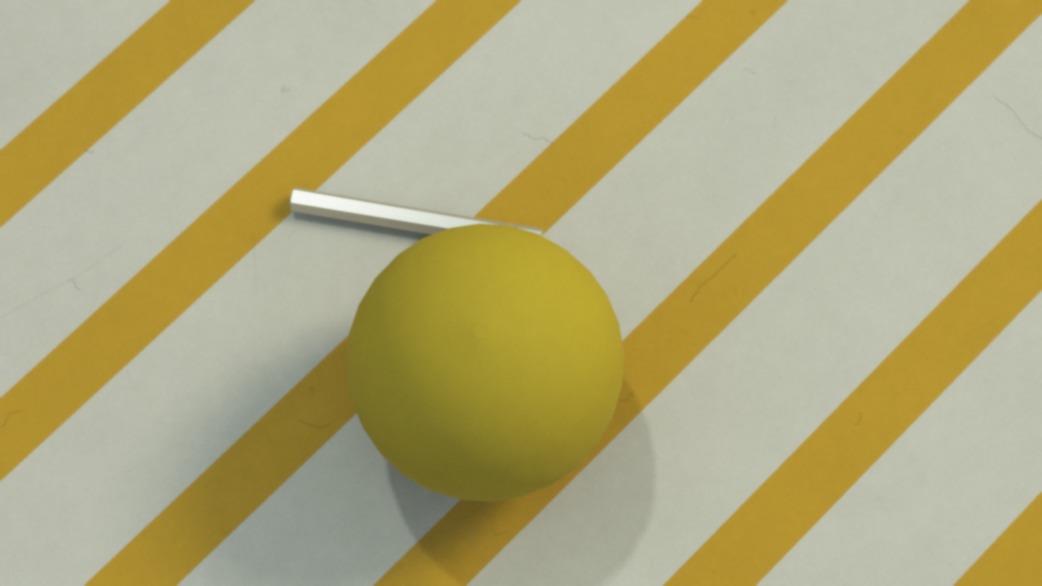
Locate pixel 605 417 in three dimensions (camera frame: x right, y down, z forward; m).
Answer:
(0.014, 0.020, 0.295)

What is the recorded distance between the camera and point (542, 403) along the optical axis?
11.15 inches

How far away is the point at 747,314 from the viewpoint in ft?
1.081

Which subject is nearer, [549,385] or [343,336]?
[549,385]

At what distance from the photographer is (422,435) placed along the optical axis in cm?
28.6

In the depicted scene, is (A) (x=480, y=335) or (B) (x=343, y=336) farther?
(B) (x=343, y=336)

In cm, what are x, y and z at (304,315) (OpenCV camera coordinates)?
(-3.9, 0.4, 33.0)

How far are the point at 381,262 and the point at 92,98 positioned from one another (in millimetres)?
64

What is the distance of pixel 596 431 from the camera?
0.294 meters

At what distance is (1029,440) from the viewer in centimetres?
32.3

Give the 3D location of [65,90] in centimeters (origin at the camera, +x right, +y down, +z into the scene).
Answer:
(-8.6, -3.8, 34.1)

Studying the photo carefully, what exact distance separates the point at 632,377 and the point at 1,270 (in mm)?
117

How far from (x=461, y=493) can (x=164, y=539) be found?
60 millimetres

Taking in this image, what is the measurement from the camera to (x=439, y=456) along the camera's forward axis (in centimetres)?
28.7

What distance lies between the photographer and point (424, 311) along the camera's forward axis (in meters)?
0.284

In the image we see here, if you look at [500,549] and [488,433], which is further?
[500,549]

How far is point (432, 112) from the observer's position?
0.339 m

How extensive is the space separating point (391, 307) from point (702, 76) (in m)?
0.087

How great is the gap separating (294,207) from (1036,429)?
140mm

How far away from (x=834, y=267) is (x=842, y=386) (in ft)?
0.073

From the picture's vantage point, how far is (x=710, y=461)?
0.323 meters
